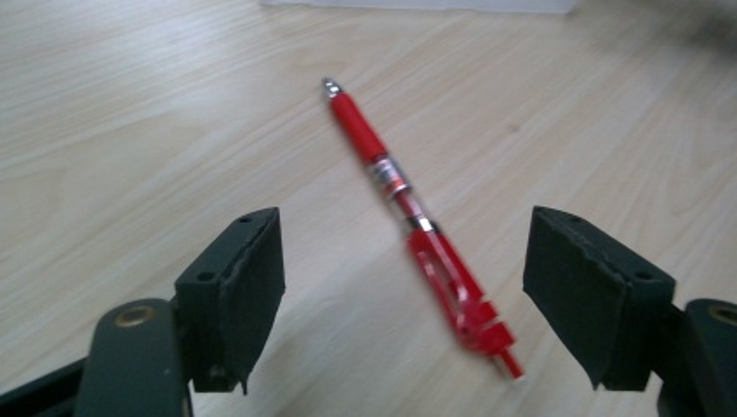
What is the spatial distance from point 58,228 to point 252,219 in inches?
3.61

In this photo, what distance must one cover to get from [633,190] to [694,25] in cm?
19.8

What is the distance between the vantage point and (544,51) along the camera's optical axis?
23.0 cm

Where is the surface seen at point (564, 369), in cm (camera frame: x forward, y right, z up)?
(12.7, 6.7, -5.5)

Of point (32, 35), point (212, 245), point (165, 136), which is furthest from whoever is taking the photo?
point (32, 35)

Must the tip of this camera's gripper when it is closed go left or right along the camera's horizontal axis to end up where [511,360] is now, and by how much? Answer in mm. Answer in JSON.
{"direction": "right", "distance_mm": 36}

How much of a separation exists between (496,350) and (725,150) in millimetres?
190

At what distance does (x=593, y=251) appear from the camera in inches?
2.95

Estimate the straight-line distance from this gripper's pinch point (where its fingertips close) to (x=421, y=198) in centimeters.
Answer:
4.8

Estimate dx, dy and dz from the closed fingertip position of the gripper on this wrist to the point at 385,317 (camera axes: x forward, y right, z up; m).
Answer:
(0.017, -0.004, -0.031)

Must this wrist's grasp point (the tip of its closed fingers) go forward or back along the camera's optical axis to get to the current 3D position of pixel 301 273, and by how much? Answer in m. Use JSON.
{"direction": "forward", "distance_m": 0.022}

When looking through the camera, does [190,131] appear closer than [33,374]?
No

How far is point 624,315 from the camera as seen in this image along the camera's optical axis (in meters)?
0.07

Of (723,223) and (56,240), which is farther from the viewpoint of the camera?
(723,223)

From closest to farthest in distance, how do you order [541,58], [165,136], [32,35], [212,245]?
[212,245], [165,136], [32,35], [541,58]

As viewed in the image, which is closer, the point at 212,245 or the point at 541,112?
the point at 212,245

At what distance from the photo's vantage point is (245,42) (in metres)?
0.20

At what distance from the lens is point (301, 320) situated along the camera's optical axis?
12.5 cm

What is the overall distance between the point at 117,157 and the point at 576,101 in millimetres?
227

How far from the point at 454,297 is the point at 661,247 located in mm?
103

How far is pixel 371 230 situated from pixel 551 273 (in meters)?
0.07

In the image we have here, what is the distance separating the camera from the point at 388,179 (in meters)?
0.15

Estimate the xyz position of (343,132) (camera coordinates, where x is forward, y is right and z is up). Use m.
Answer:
(0.172, -0.011, 0.034)

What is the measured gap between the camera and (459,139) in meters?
0.18

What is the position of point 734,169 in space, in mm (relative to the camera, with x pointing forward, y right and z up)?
(195, 192, 20)

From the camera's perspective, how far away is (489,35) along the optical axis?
0.23 meters

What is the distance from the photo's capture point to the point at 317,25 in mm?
214
